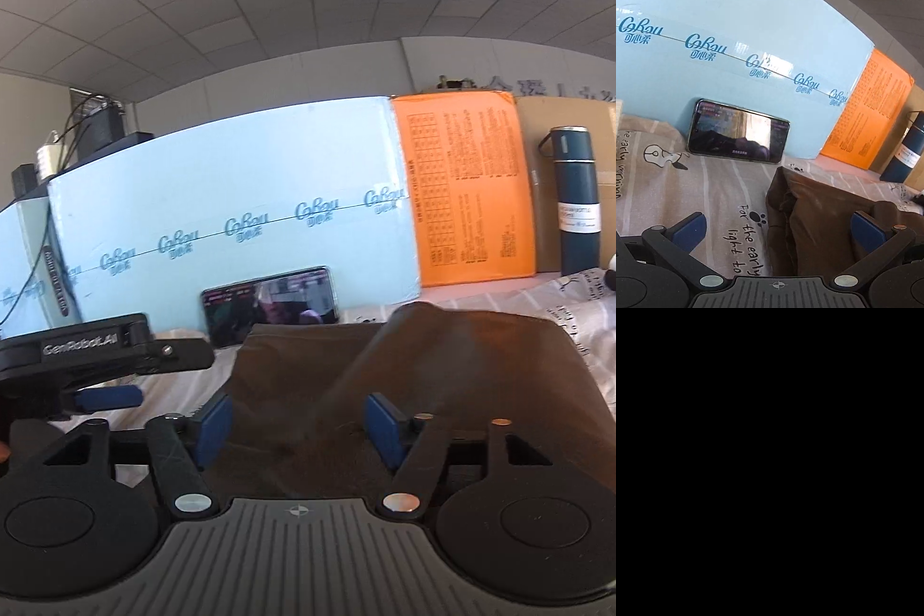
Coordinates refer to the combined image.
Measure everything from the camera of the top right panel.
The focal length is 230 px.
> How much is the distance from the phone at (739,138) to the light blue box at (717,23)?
6.4 inches
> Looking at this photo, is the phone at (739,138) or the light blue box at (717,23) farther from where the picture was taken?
The phone
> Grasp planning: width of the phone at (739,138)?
2.9 inches
